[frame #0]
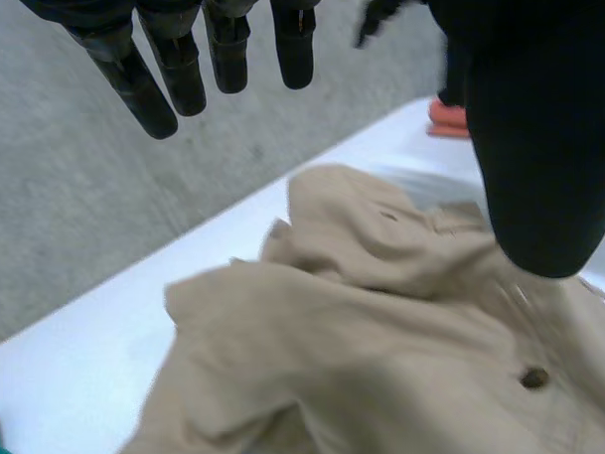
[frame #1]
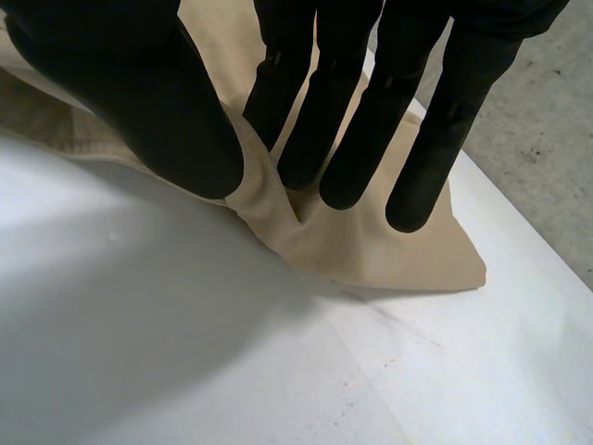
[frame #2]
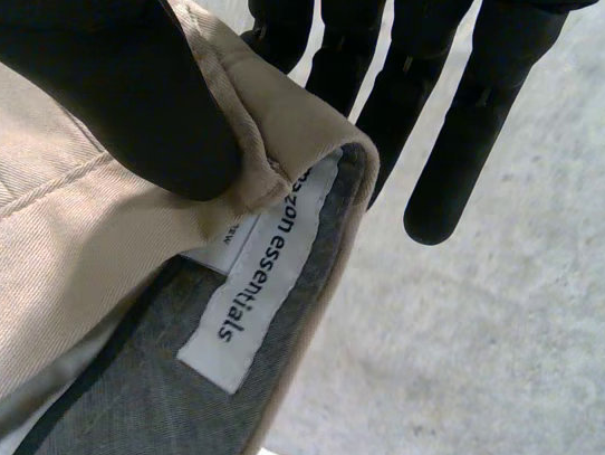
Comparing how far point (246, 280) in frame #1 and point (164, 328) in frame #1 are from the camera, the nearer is point (164, 328) in frame #1.
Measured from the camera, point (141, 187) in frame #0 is 70.3 centimeters away.
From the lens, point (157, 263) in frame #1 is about 15.0 centimeters away.
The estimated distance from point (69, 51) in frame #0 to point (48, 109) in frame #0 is 9.3 centimeters.
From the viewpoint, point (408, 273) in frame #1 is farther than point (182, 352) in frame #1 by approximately 10.3 centimeters.
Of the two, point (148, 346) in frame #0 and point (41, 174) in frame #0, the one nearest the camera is point (148, 346) in frame #0.
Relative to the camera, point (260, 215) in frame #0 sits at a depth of 70.6 centimeters.
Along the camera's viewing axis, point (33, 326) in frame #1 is 11.6 centimeters out.
